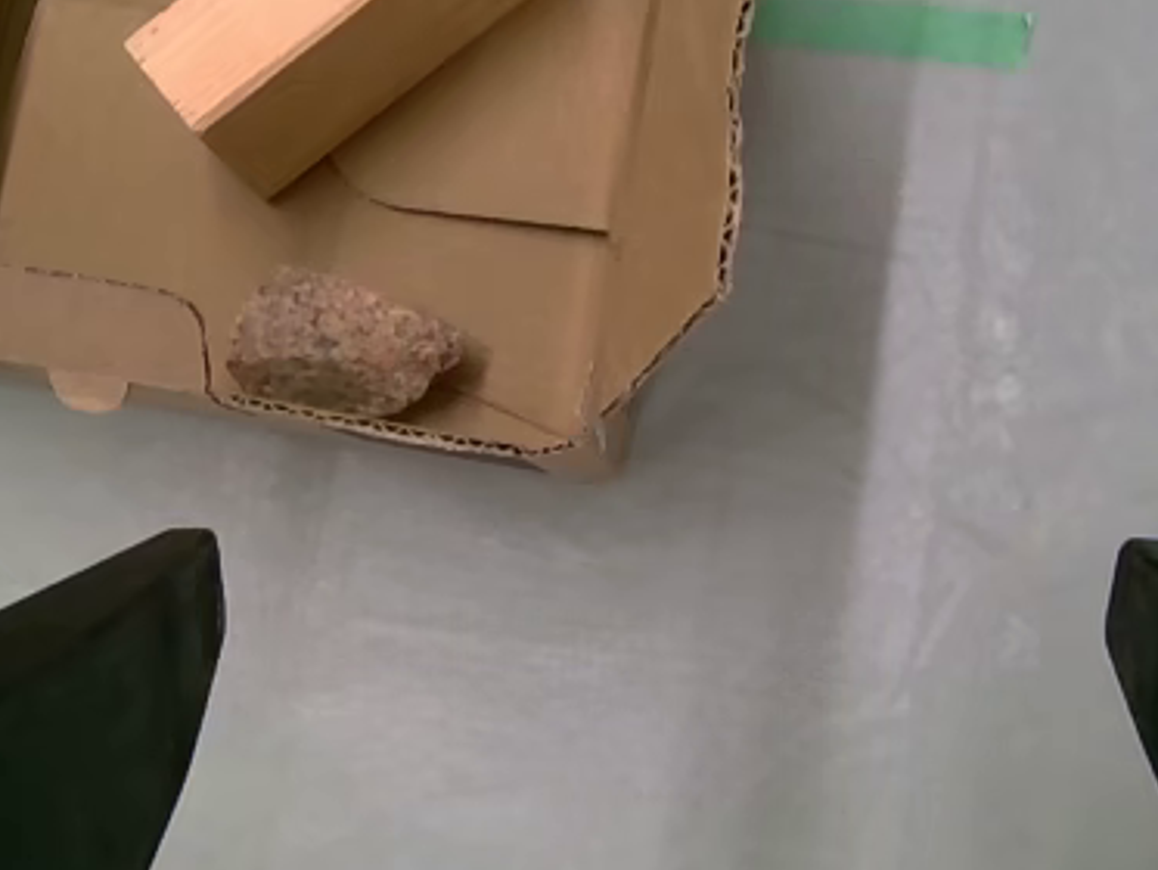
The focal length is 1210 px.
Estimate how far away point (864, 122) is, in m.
0.378
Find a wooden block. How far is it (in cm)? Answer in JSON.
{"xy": [346, 4], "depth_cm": 33.1}
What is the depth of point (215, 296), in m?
0.385
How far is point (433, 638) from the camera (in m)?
0.364
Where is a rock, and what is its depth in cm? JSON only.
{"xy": [318, 343], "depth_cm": 35.4}
